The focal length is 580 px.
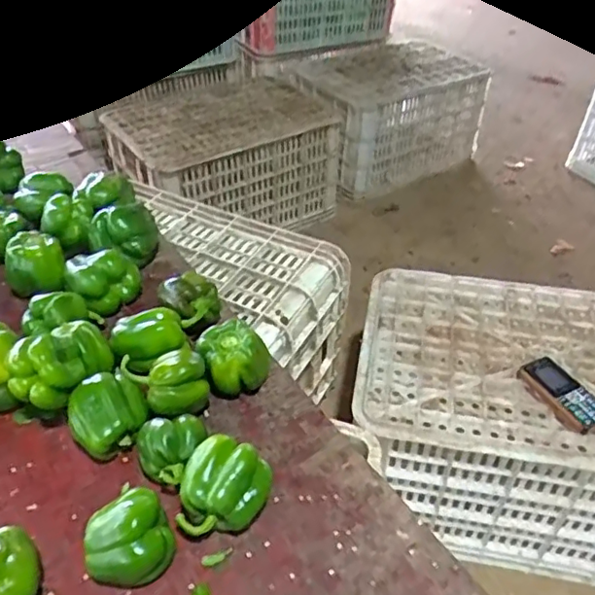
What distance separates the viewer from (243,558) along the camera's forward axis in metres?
0.55

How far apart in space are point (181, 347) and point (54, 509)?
0.21 metres

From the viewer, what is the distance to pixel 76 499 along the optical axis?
1.920 feet

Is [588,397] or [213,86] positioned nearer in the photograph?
[588,397]

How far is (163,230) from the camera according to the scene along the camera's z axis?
958 millimetres

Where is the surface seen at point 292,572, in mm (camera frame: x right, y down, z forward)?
(-5, 256, 539)

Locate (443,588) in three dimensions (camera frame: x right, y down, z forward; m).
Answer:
(0.134, 0.267, 0.529)

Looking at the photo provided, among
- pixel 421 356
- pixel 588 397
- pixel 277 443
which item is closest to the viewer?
pixel 277 443

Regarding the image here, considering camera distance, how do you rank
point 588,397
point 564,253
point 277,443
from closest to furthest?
point 277,443, point 588,397, point 564,253

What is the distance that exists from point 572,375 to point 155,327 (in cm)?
55.0

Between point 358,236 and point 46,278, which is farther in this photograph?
point 358,236

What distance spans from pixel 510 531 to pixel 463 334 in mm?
284

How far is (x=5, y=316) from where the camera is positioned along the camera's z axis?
781mm

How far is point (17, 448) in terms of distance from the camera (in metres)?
0.62

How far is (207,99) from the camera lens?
1.48 m

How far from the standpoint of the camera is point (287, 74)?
167.5 cm

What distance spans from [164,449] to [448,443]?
0.35 meters

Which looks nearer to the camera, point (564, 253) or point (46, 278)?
point (46, 278)

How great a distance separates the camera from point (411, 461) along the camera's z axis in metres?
0.77

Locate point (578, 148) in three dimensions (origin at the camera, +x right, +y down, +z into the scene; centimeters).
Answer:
(100.1, -53.1, 205.3)

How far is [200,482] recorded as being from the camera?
53.4 cm

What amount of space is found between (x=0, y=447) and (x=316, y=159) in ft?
3.30

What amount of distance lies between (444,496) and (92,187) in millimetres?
672
